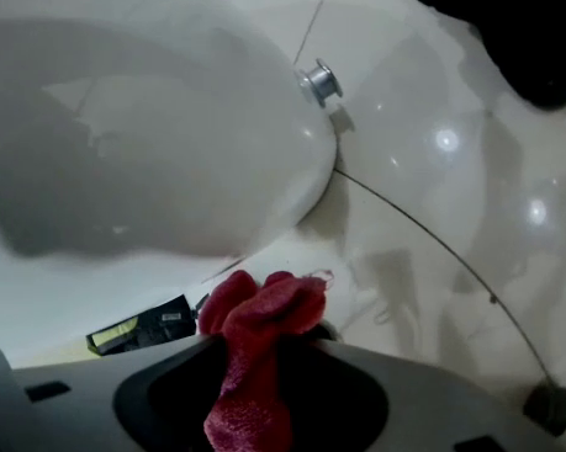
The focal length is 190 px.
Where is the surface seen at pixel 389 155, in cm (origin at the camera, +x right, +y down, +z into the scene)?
(12.2, -8.1, 20.0)

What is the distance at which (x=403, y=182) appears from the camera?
0.627ft

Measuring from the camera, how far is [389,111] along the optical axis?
19.6cm

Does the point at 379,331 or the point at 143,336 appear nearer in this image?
the point at 379,331

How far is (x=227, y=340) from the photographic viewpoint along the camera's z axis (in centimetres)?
9.0

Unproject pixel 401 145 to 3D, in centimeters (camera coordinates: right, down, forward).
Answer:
(13.4, -9.1, 19.2)

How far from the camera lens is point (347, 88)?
0.727ft

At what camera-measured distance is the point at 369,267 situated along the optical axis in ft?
0.663

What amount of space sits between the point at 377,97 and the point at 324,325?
294 millimetres

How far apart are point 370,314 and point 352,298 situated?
0.028 metres

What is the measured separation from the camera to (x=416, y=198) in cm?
18.4

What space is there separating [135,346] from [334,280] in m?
0.680

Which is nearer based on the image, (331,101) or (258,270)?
(331,101)

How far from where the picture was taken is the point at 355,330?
20.2 centimetres

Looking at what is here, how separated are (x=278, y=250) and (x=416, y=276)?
0.182 m

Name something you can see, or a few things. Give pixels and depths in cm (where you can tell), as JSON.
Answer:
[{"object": "crumpled red cloth", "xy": [257, 363]}, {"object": "metal bolt cap", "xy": [322, 83], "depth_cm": 16.5}]

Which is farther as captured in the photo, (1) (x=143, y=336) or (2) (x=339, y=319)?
(1) (x=143, y=336)

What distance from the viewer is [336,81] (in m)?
0.166
